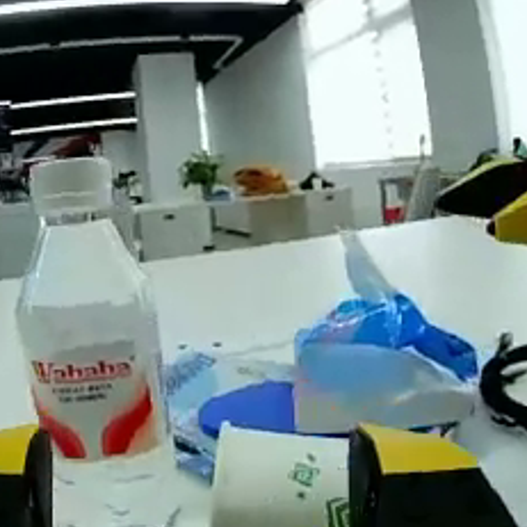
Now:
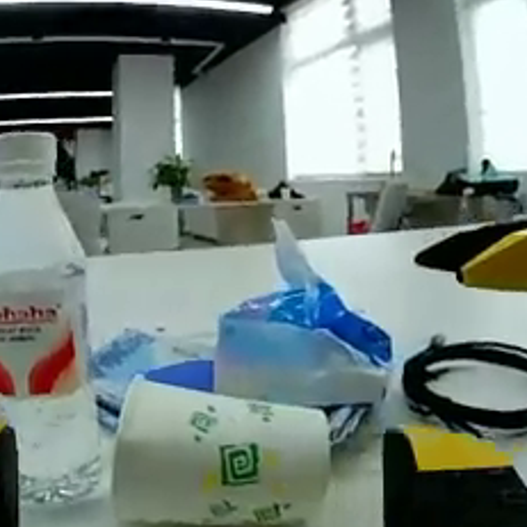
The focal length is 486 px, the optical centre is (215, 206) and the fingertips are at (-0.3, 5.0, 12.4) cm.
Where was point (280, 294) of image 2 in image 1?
[353, 308]
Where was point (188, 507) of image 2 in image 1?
out of view
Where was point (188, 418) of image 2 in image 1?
[288, 471]
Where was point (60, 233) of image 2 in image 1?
[121, 269]
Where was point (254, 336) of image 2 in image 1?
[337, 360]
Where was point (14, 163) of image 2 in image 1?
[62, 195]
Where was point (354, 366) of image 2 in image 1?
[441, 383]
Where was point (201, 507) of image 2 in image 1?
out of view
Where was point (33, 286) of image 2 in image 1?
[97, 335]
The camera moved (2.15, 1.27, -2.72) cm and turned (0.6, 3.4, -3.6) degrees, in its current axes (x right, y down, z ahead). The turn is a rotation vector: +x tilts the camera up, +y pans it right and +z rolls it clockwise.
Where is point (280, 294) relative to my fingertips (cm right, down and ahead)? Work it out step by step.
Same point in image 1: (353, 308)
Lens distortion: too large to triangulate
Depth by eye: about 29.0 cm
Right of the camera = (x - centre x) * depth / focal length = (280 - 215) * 29.0 / 486 = 3.9 cm
Down from the camera = (y - centre y) * depth / focal length = (294 - 206) * 29.0 / 486 = 5.3 cm
Offset = (right, down, depth) - fingertips = (3.9, 5.3, 29.0) - (-0.3, 5.0, 12.4) = (4.2, 0.3, 16.6) cm
Would closing now pinch that exact spot? no
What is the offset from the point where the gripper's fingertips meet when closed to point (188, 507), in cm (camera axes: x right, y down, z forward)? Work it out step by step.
Same point in image 1: out of view, so can't triangulate
Depth by eye: about 16.2 cm
Right of the camera: about -1.0 cm
Down from the camera: about 11.6 cm
Offset = (right, down, depth) - fingertips = (-1.0, 11.6, 16.2) - (-0.3, 5.0, 12.4) = (-0.7, 6.6, 3.8) cm
Would closing now pinch that exact spot? no
